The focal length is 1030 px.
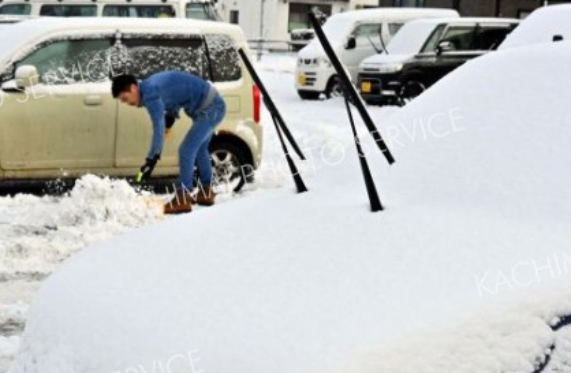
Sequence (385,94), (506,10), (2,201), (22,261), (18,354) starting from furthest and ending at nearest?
1. (506,10)
2. (385,94)
3. (2,201)
4. (22,261)
5. (18,354)

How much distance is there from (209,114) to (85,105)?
1713 millimetres

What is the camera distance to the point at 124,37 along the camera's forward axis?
34.8 ft

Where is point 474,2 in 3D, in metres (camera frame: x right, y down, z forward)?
(7.20, -7.02, 39.15)

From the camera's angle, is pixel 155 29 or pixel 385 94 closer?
pixel 155 29

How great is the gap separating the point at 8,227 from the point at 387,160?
17.9 ft

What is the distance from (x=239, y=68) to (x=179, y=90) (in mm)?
2102

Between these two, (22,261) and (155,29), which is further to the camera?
(155,29)

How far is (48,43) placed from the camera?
10.3 m

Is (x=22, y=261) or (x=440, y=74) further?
(x=440, y=74)

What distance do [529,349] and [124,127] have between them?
8139 mm

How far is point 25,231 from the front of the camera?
8655 mm

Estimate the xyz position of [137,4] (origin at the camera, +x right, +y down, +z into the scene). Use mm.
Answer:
(-2727, -3343, 18936)

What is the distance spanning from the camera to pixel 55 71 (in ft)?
34.0

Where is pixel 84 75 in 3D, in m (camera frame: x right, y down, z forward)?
(-2.05, -1.12, 10.46)

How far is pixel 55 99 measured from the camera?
10262 millimetres

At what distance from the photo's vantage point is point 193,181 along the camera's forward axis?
31.0 feet

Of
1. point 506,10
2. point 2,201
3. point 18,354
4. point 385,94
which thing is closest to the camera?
point 18,354

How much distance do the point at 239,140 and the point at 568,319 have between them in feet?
26.5

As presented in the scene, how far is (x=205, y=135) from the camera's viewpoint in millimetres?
9298

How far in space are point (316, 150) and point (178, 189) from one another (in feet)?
15.8

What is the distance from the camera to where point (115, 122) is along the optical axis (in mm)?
10456

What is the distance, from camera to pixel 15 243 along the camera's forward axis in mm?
8022
